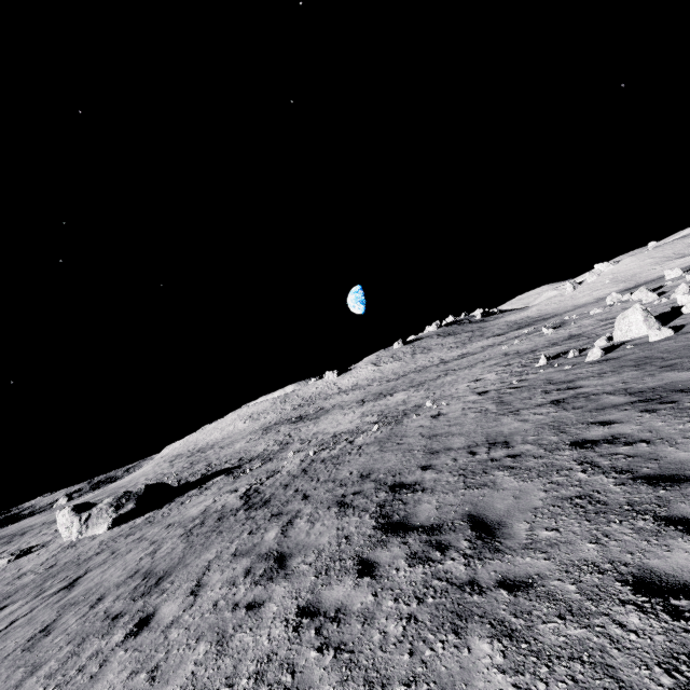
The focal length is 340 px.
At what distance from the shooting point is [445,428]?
41.4 feet

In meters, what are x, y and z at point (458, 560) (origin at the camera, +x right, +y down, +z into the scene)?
(1.54, 2.92, 4.68)

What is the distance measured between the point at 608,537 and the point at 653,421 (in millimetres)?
3812

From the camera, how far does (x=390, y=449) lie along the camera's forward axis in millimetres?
12844

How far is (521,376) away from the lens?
1703 cm

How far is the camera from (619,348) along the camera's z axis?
1431 centimetres

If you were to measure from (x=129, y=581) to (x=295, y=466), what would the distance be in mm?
8705

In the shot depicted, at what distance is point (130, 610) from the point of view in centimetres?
742

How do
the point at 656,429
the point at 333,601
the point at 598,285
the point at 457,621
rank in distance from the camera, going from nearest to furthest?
1. the point at 457,621
2. the point at 333,601
3. the point at 656,429
4. the point at 598,285

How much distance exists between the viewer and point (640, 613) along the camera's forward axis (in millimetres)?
2961

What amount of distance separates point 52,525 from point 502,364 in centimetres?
5127

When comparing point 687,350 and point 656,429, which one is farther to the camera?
point 687,350

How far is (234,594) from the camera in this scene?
6258 millimetres

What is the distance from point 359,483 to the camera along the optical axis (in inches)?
396

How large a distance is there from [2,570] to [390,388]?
3573 cm

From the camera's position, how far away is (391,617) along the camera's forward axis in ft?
13.5

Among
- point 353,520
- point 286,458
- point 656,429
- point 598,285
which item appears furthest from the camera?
point 598,285

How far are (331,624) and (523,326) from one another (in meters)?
68.5

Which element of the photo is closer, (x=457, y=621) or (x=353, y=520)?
(x=457, y=621)

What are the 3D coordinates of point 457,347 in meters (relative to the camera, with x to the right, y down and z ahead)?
(21.88, 0.52, 67.00)

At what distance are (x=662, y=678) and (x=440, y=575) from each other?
2.40m

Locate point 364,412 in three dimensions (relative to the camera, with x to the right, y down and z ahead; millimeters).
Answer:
(1735, 5862, 30016)
